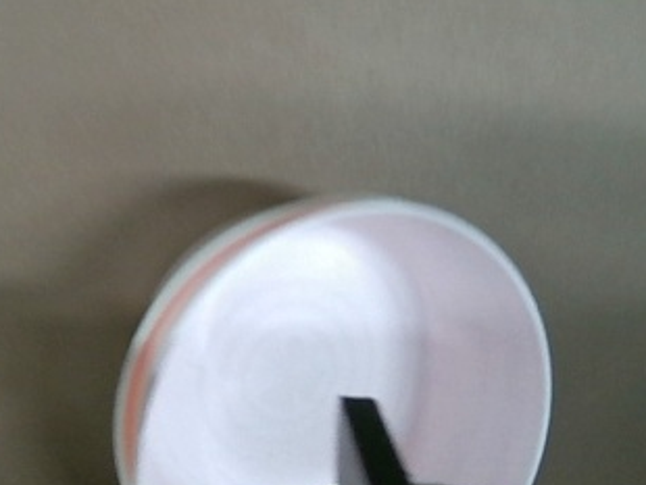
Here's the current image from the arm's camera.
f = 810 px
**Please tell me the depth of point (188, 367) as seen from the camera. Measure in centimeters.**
22.1 centimeters

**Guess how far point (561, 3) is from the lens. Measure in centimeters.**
25.4 centimeters

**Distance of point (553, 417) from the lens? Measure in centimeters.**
28.2 centimeters

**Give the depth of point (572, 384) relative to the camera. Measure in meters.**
0.282 meters

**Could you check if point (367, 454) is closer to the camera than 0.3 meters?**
yes

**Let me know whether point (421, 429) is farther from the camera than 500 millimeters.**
no

